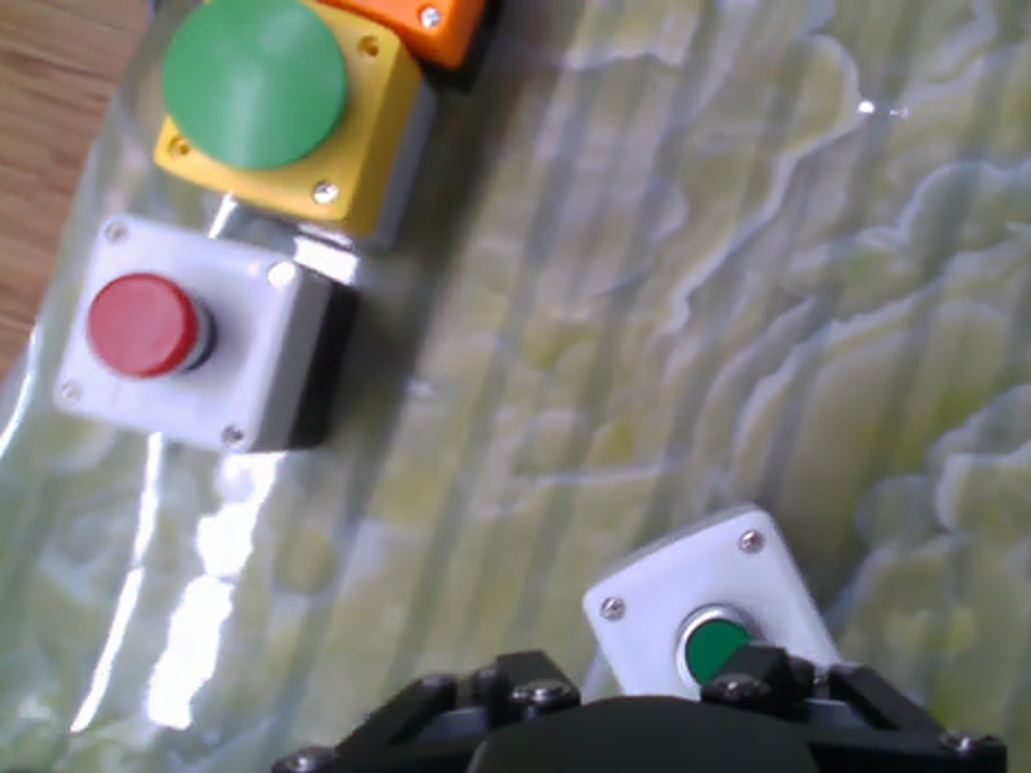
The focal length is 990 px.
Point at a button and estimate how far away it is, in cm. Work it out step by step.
Pixel: (150, 329)
Edge pixels: (148, 274), (148, 377)
Size in the image = 377 − 274 = 103 px
Actual size ≈ 3.3 cm
Depth = focal length × actual size / size in the image = 990 × 3.3 / 103 = 31.7 cm
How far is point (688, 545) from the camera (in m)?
0.332
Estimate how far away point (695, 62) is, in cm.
41.3
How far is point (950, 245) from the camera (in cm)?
40.9
